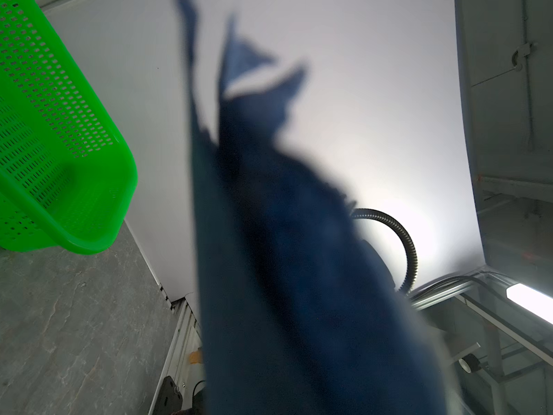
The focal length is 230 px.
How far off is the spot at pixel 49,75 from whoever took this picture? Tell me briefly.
In this image, the depth of the spot at pixel 49,75 is roughly 13 inches.
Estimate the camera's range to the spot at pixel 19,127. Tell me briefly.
From the viewpoint of this photo, the spot at pixel 19,127 is 12 inches away.
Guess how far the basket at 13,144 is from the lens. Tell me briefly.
Relative to the camera, the basket at 13,144 sits at a depth of 12 inches.
